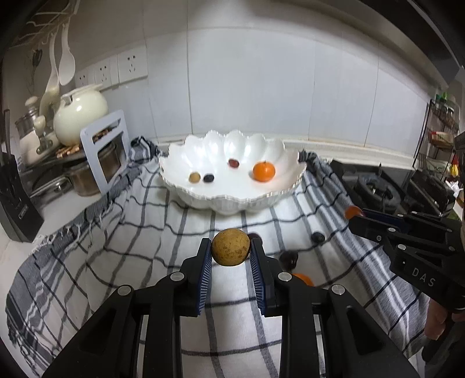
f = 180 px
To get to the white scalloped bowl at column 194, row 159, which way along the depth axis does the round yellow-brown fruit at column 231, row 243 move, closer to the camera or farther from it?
Farther.
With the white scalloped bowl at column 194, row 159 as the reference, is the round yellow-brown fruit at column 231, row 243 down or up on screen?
Down.
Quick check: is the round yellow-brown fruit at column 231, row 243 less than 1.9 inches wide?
Yes.
